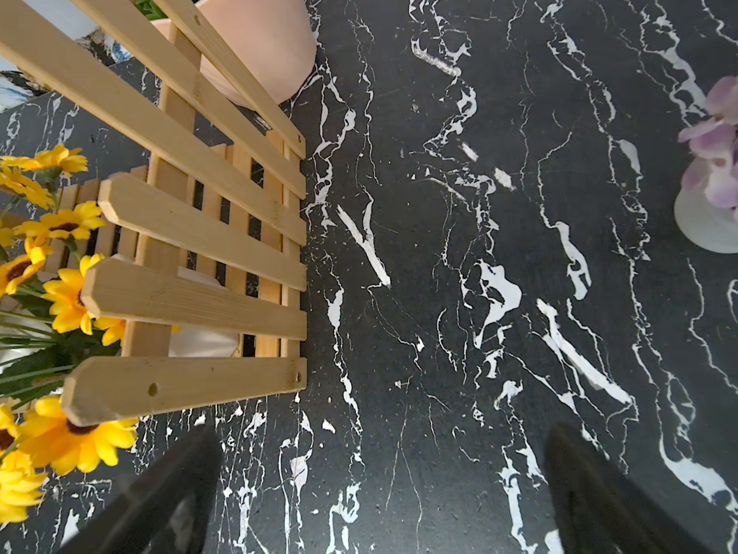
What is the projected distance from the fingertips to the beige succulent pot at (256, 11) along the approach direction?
25.2 centimeters

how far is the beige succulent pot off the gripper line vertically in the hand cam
up: 10.8 centimeters

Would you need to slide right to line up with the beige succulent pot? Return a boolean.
false

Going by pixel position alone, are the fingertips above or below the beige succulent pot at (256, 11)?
below

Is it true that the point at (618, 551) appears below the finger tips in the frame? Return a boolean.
true

